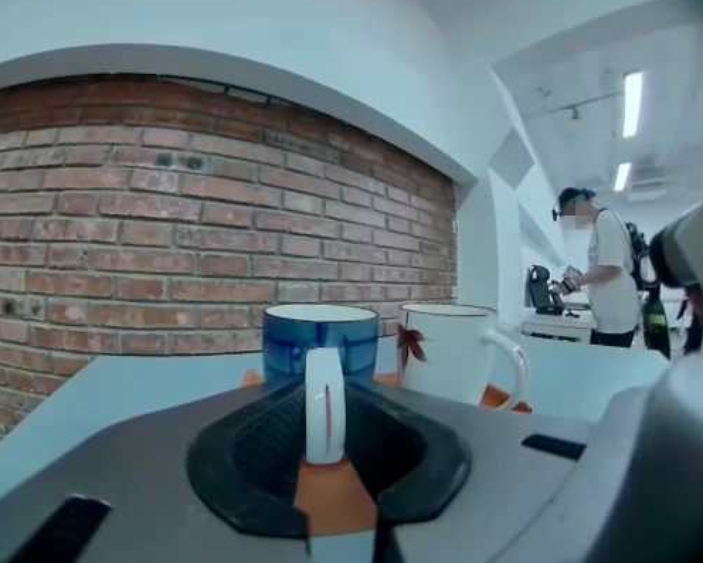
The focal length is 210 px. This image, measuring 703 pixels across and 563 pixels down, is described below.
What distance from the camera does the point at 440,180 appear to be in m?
0.915

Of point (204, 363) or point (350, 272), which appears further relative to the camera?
point (350, 272)

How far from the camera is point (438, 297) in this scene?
2.914 ft

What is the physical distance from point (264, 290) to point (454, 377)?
438 mm

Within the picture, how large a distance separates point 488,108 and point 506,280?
2.694ft

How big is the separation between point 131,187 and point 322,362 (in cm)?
53.9

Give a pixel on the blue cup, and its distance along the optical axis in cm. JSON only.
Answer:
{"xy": [319, 338], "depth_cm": 11.0}

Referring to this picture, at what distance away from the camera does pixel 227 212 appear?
41.9 cm

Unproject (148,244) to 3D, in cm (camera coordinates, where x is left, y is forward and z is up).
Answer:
(41.5, 32.0, 7.6)

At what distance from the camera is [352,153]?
2.046 ft

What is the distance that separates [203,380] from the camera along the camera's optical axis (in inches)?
11.52

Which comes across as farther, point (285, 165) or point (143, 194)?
point (285, 165)

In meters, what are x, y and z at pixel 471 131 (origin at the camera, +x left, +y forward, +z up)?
(-0.612, 0.875, 0.726)

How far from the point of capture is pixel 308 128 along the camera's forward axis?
0.533 m

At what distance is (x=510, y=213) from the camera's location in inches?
38.29

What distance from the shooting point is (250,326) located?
1.489ft

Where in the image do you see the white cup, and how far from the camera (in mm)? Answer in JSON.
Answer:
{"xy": [450, 350], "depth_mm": 133}

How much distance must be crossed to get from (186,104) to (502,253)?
1.232 m

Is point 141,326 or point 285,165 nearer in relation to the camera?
point 141,326
